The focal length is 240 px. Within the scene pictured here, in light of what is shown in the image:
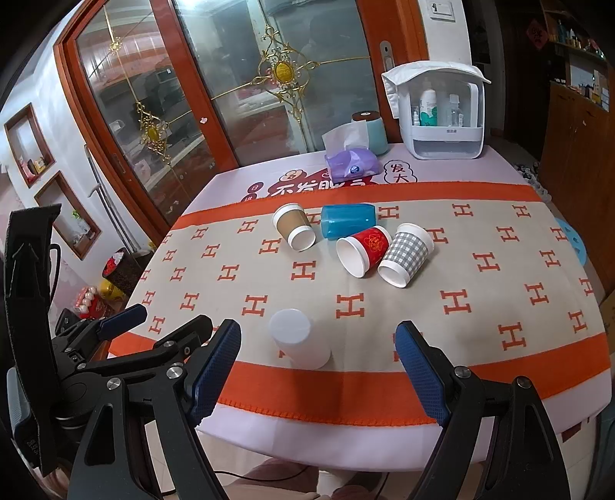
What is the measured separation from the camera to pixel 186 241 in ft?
2.15

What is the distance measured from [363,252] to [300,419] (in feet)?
0.91

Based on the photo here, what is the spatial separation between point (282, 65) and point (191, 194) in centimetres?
131.1

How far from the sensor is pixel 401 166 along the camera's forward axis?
652 mm

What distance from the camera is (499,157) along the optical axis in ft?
1.96

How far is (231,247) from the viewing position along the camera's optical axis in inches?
22.57

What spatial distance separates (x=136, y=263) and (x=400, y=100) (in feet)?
6.00

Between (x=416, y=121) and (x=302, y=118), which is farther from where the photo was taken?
(x=302, y=118)

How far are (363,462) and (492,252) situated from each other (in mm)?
439

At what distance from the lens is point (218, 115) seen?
77.8 cm

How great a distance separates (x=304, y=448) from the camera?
258 millimetres

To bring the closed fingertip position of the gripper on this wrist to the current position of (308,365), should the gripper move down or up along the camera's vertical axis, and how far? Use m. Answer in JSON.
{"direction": "down", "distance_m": 0.113}

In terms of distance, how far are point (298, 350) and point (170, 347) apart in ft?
0.62

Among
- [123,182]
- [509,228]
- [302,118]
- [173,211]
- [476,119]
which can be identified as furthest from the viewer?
[173,211]

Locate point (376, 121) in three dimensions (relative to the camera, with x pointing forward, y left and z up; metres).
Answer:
(0.633, -0.189, 0.452)

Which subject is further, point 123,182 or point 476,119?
point 123,182

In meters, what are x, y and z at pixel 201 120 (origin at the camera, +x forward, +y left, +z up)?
(0.766, 0.480, 0.601)

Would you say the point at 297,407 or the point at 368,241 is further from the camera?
the point at 368,241

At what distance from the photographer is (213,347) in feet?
0.30

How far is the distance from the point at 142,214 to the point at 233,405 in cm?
143.0

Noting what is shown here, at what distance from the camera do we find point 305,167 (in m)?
0.77

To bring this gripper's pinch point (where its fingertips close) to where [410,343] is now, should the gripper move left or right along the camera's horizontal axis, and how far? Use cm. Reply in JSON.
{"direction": "right", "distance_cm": 4.4}

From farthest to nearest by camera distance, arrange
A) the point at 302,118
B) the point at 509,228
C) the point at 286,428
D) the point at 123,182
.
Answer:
1. the point at 123,182
2. the point at 302,118
3. the point at 509,228
4. the point at 286,428

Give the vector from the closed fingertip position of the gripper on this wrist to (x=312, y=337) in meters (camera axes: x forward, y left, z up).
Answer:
(0.153, 0.007, -0.054)

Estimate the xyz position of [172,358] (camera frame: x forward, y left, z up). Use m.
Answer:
(0.111, 0.084, -0.054)

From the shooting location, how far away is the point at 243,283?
1.588ft

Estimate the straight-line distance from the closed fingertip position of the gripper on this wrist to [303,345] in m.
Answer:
0.16
